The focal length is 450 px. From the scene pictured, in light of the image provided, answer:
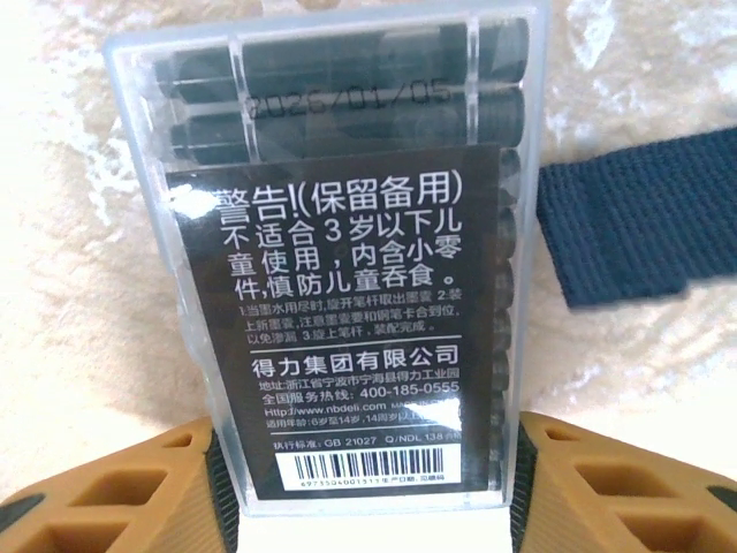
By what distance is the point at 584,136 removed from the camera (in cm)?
7.2

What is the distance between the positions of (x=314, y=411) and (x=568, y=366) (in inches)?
2.07

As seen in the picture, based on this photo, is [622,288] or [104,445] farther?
[104,445]

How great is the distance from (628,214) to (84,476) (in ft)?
0.313

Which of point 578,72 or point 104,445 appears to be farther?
point 104,445

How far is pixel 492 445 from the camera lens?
8.0cm

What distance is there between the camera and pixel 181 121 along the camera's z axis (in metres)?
0.061

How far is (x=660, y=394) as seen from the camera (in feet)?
0.313

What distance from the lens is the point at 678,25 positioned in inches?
2.55

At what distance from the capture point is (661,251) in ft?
0.234

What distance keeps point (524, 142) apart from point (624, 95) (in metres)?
0.022

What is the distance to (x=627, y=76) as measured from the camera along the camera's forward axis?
68mm

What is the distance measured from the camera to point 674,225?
7.1 cm

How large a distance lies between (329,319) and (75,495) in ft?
0.147

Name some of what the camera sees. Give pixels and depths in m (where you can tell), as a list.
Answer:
- navy strap (633, 232): 0.072 m
- barcode (374, 469): 0.082 m
- clear plastic box (346, 92)

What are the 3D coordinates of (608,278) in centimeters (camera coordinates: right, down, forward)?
(4.0, 0.0, 7.3)

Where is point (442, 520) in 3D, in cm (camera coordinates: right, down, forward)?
(1.9, 6.1, 11.2)
